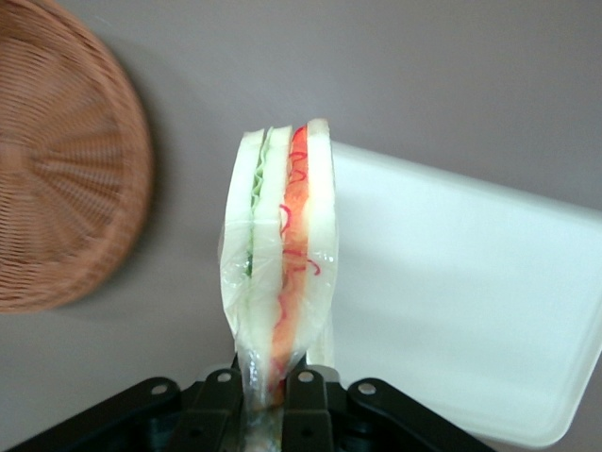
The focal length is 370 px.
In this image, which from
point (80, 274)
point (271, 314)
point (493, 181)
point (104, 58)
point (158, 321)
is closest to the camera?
point (271, 314)

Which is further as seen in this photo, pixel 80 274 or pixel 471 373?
pixel 471 373

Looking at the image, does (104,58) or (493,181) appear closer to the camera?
(104,58)

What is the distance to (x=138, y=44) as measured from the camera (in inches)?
14.06

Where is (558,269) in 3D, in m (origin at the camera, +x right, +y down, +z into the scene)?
(0.271, 0.046, 0.381)

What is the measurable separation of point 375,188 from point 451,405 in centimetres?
26.0

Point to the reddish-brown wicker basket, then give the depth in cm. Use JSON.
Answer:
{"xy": [58, 179], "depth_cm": 36.5}

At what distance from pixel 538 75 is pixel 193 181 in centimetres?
35.6

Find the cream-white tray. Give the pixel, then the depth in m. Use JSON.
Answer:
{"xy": [453, 292], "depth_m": 0.386}

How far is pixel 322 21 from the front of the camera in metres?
0.35

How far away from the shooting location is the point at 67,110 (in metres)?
0.35

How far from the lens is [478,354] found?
1.298 ft

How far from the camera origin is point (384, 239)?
0.38m

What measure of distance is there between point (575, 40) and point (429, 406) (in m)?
0.40

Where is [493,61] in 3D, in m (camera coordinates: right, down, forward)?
(0.187, -0.159, 0.354)

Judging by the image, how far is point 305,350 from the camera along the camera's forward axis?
0.432 feet

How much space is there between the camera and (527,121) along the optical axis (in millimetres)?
361

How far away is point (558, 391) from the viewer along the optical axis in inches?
15.77

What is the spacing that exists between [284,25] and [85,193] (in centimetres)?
25.7
